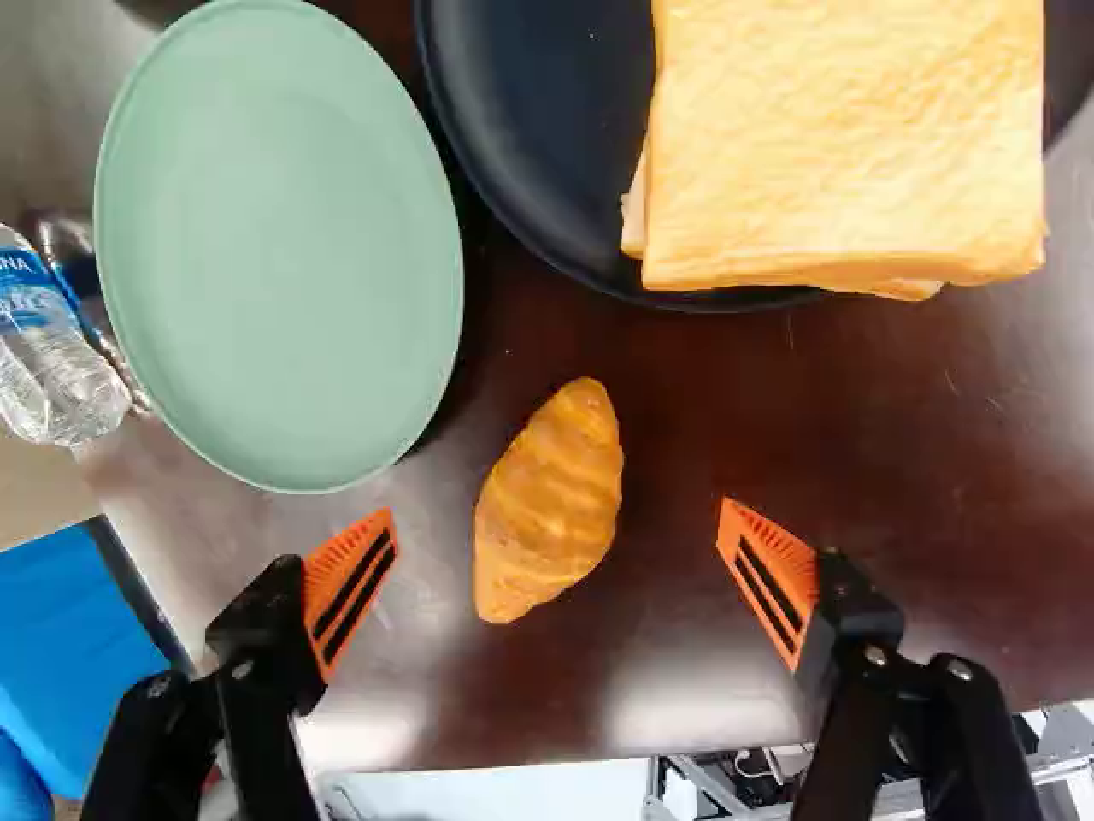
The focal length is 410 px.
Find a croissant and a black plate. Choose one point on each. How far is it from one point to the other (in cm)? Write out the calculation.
Croissant: at (549, 500), depth ≈ 18.1 cm
Black plate: at (541, 84), depth ≈ 17.2 cm
Difference in the image plane ≈ 17.7 cm
Depth difference = 18.1 − 17.2 = 0.9 cm
Total distance = √(difference in the image plane² + depth difference²) = √(17.7² + 0.9²) = 17.7 cm
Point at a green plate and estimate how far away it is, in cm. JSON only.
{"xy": [279, 231], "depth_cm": 22.5}
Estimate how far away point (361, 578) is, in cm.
15.0
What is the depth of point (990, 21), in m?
0.102
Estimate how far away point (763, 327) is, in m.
0.179
